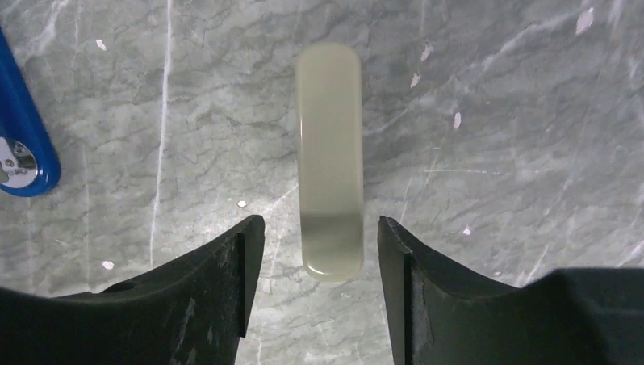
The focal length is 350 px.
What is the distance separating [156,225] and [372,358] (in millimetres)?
168

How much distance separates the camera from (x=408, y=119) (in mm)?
187

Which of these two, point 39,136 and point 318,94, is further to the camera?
point 39,136

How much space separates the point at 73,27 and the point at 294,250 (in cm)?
16.6

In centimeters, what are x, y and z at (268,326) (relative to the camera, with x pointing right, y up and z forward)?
(-3.6, -9.6, 23.5)

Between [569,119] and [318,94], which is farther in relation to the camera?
[569,119]

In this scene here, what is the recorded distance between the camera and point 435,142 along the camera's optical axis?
19.0cm

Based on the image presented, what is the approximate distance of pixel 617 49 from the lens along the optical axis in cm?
17.1

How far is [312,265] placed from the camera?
0.543ft

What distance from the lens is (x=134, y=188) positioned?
20.6 cm

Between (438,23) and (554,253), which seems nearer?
(438,23)

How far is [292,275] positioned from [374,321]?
64 millimetres

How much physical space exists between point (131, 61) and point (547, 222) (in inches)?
9.82

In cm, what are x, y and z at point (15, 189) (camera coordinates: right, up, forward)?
(-17.1, -0.4, 19.9)

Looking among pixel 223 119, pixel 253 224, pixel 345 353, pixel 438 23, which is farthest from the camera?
pixel 345 353

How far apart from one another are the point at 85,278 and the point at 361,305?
0.179m

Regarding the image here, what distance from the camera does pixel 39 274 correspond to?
0.749 feet

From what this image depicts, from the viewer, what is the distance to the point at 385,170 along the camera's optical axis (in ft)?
0.646

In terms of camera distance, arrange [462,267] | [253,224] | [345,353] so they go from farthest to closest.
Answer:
[345,353]
[253,224]
[462,267]

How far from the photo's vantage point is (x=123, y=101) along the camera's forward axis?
19.0cm

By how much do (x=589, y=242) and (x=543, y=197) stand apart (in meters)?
0.046

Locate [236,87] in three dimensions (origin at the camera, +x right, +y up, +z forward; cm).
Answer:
(-4.5, 5.0, 18.5)

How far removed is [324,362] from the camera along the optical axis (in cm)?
24.4
